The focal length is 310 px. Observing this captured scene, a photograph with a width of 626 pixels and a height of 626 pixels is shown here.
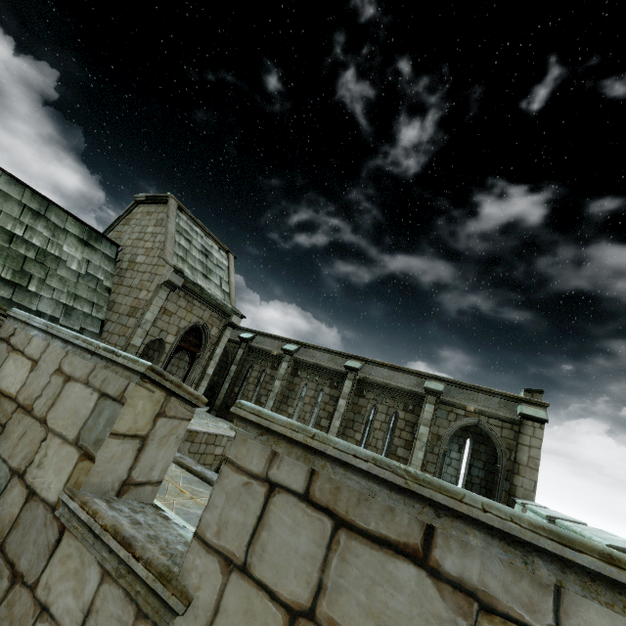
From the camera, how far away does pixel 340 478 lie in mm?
1339

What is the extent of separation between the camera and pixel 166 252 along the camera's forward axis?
38.8 ft

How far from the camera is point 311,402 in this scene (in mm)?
15625

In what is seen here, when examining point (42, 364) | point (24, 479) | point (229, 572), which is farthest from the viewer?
point (42, 364)

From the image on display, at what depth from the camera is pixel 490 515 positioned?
110cm

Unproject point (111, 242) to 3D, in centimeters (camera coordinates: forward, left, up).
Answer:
(1314, 848, 298)

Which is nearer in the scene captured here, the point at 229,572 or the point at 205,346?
the point at 229,572

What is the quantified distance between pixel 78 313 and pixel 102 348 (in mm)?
10635

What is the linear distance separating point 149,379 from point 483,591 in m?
2.08

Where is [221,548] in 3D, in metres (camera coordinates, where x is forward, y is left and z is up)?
(1.44, 0.42, -1.08)

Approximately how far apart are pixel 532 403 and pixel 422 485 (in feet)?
44.7

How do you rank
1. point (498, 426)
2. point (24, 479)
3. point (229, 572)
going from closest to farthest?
point (229, 572), point (24, 479), point (498, 426)

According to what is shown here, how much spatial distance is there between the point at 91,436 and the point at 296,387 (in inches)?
574

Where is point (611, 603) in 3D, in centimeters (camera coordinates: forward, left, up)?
(91, -87, -85)

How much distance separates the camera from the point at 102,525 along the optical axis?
5.62 ft

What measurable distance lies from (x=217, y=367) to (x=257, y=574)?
2076cm

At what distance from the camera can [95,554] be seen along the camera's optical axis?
165 cm

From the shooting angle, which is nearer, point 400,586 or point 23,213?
point 400,586

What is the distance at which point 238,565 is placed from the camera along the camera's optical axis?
4.54 feet

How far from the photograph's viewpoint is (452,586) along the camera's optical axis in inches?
42.5

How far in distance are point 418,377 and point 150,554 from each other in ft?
45.0

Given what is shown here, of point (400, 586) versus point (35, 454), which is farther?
point (35, 454)

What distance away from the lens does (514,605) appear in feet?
3.28
